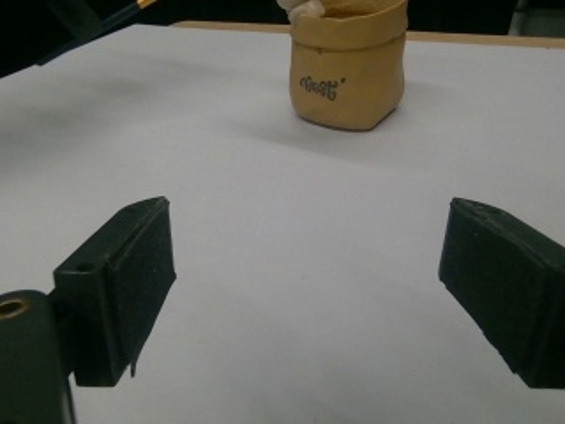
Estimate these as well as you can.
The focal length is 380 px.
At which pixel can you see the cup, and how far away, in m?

(348,62), 0.244 m

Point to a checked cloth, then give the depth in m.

There isn't a checked cloth in this view.

